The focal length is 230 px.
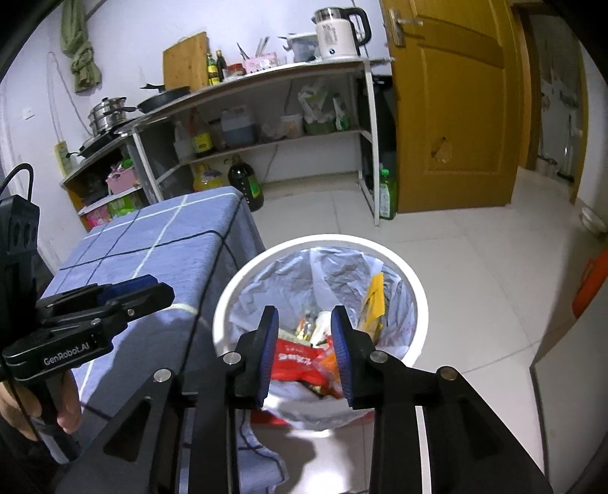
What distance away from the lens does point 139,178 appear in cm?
84.5

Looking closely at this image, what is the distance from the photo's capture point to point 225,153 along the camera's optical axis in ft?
3.523

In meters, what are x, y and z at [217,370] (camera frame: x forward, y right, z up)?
(0.068, -0.028, -0.038)

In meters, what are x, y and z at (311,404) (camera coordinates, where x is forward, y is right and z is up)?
(0.169, 0.007, -0.125)

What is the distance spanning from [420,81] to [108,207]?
172.2 centimetres

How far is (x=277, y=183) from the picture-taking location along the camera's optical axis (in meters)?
1.373

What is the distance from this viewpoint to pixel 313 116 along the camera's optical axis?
958 mm

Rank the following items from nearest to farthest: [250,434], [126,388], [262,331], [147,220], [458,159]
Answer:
[262,331], [126,388], [250,434], [147,220], [458,159]

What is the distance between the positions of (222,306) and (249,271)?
6.3 cm

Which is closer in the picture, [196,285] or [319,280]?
[196,285]

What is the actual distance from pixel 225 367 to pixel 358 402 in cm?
4.6

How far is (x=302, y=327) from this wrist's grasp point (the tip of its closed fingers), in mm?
239

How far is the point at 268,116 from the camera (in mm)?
1104

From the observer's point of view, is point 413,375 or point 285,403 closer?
point 413,375

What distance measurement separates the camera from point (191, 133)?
1007mm

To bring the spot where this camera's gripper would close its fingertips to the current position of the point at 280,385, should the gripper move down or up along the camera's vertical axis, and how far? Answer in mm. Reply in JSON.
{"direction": "down", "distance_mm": 107}

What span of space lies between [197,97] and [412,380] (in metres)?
1.047

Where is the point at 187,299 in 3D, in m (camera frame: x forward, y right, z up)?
(0.256, -0.140, -0.053)

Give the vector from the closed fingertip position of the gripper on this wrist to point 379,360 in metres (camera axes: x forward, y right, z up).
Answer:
(-0.053, 0.027, -0.002)

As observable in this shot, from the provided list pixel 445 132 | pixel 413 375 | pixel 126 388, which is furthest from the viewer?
pixel 445 132

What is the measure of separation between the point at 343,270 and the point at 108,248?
0.531 metres

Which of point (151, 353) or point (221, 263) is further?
point (221, 263)

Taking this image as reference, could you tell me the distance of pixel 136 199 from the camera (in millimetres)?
1027

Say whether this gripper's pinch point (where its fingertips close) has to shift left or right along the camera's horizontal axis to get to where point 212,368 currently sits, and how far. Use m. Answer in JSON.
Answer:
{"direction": "left", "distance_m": 0.032}

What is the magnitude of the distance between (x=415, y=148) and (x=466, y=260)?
518mm

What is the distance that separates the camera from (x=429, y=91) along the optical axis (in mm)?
684

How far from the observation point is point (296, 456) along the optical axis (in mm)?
397
